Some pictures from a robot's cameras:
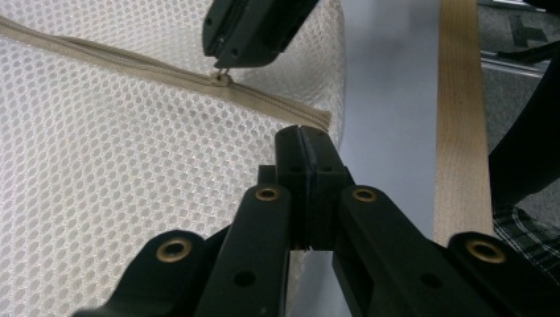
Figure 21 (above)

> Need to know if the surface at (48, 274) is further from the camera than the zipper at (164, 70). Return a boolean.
false
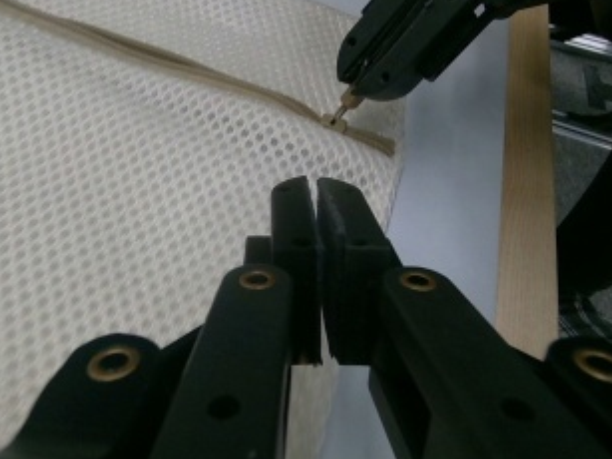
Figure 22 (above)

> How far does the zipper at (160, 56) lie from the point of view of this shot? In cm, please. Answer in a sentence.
The image puts the zipper at (160, 56) at a depth of 15.1cm.
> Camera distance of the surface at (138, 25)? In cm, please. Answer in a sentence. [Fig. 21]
The camera sees the surface at (138, 25) at a depth of 14.3cm.
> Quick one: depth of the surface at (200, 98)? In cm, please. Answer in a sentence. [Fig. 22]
In camera coordinates, the surface at (200, 98) has a depth of 14.5cm.
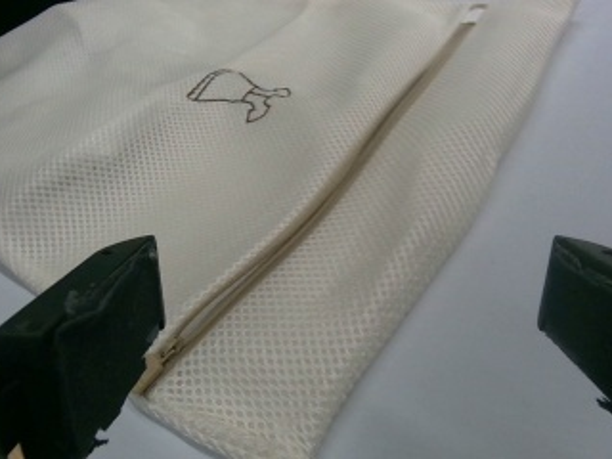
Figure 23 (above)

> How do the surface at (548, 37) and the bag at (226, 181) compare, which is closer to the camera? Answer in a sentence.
Measured from the camera, the closer of the surface at (548, 37) and the bag at (226, 181) is the bag at (226, 181).
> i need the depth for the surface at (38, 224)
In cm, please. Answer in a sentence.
From where the picture was taken, the surface at (38, 224) is about 24.7cm away.
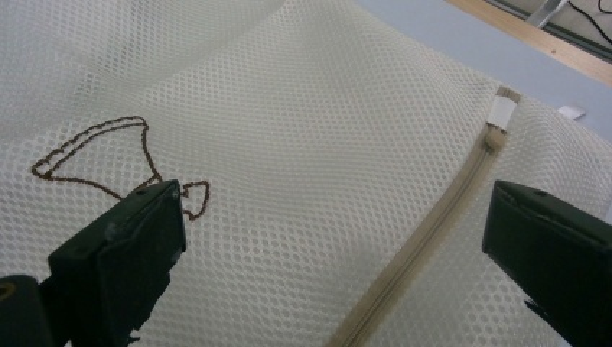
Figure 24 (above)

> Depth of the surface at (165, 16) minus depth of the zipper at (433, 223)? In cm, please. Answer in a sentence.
The extra depth of the surface at (165, 16) over the zipper at (433, 223) is 5.2cm.
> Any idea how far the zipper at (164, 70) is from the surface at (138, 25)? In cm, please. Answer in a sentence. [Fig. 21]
The distance of the zipper at (164, 70) from the surface at (138, 25) is about 4.1cm.
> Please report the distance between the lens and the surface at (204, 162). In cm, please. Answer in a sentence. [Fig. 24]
Looking through the camera, the surface at (204, 162) is about 16.0cm away.
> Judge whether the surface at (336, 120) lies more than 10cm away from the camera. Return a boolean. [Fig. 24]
true
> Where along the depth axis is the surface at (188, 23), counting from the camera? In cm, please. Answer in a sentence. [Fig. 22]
The surface at (188, 23) appears at a camera distance of 16.9cm.
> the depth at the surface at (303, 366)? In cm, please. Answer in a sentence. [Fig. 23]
The surface at (303, 366) lies at roughly 16.8cm from the camera.
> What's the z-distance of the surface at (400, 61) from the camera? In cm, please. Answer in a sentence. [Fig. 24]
In camera coordinates, the surface at (400, 61) has a depth of 20.0cm.
